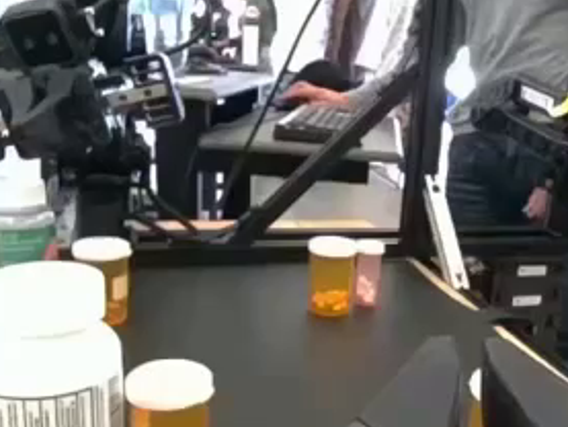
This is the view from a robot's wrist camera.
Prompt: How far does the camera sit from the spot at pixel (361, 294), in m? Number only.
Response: 0.661

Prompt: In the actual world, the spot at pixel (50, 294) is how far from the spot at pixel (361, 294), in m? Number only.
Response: 0.391

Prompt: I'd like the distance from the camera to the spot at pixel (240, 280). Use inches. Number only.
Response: 28.2

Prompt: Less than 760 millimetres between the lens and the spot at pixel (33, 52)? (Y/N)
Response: Y.

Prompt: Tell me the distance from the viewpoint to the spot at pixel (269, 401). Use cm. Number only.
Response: 47.4

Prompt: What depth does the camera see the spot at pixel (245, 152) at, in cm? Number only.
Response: 121.6

